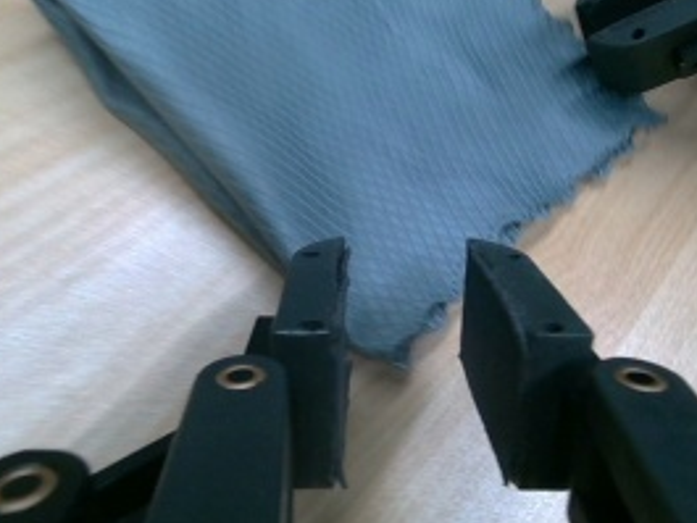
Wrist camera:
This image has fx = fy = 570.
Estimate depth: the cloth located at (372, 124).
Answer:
138 millimeters
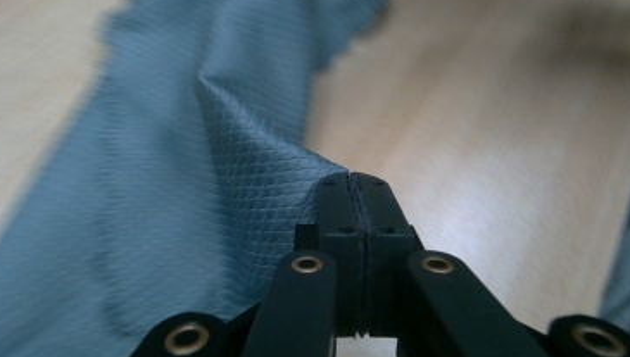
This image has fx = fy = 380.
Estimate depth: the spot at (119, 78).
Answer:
139 millimeters
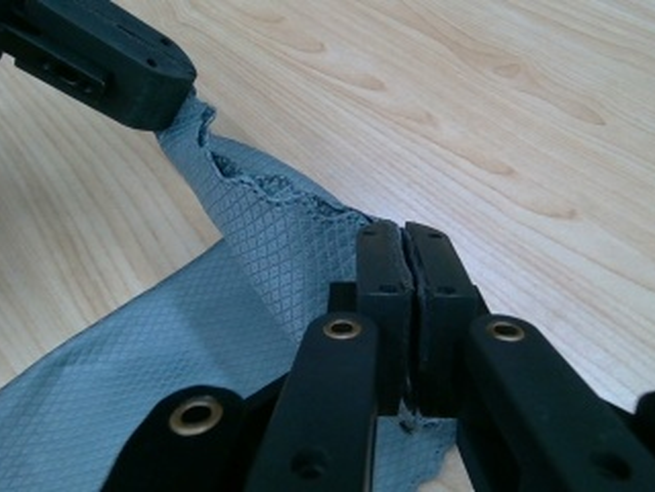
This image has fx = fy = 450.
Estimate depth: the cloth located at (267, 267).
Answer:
104 millimeters
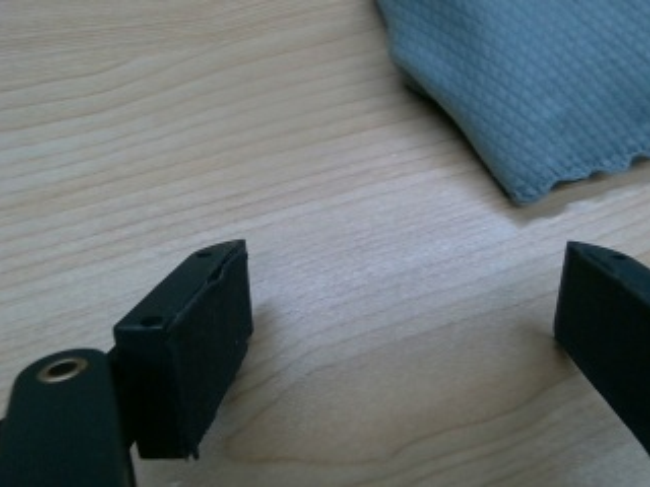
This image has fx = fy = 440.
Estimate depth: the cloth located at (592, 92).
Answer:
116 millimeters
